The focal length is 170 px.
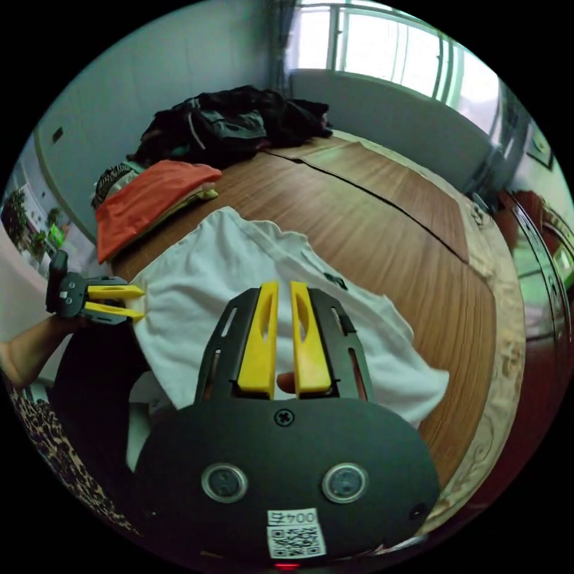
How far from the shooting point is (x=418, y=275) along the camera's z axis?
1.107 ft

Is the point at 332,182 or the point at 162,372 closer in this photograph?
the point at 162,372

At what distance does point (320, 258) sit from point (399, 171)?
32.43 inches

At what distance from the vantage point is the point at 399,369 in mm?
240

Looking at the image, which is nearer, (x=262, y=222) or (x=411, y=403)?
(x=411, y=403)

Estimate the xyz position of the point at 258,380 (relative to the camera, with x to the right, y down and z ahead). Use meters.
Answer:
(-0.012, 0.036, 0.061)

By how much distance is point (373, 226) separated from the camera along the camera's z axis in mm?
400

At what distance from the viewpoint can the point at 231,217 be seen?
1.155ft

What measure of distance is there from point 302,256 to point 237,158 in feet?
1.91

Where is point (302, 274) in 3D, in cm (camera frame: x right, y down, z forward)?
(2.6, -3.4, 31.8)

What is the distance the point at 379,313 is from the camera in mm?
281

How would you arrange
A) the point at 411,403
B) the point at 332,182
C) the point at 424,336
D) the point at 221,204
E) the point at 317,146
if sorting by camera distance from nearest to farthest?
the point at 411,403, the point at 424,336, the point at 221,204, the point at 332,182, the point at 317,146

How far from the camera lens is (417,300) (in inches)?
12.14

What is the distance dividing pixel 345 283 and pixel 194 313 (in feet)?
0.93

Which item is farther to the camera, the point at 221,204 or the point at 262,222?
the point at 221,204

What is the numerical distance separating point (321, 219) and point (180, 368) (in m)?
0.44

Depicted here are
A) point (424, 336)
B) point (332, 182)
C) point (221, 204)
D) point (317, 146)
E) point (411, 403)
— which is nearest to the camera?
point (411, 403)

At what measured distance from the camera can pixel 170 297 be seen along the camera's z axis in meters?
0.27

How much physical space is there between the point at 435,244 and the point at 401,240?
0.16 metres

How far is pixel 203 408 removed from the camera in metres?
0.04

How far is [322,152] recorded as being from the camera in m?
0.62

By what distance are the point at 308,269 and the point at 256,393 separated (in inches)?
11.15

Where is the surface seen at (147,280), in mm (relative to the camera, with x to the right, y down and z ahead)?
(-302, -24, 283)
